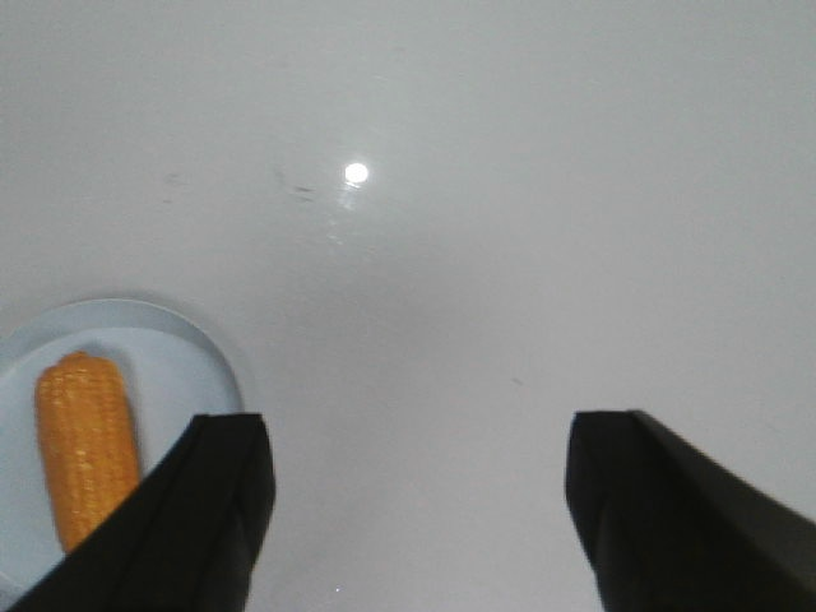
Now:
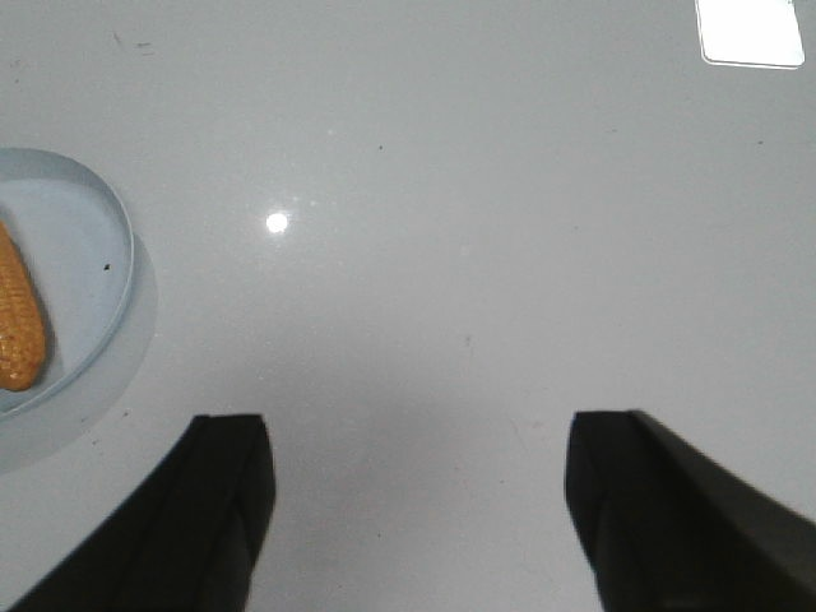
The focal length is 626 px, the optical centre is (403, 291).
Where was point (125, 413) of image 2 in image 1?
out of view
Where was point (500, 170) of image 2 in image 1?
hidden
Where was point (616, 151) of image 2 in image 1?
[777, 460]
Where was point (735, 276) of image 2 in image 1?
out of view
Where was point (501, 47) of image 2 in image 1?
[680, 290]
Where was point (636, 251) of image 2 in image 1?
hidden
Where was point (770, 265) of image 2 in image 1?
out of view
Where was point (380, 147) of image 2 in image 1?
[522, 384]
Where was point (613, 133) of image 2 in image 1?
[779, 436]
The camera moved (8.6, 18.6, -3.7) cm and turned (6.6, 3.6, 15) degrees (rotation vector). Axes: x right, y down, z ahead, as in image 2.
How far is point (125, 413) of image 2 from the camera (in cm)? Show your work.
In image 1: out of view, so can't triangulate
Depth by eye: about 35.7 cm
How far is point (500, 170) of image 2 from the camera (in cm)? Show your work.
In image 1: hidden, so can't triangulate
Depth by eye: about 42.7 cm
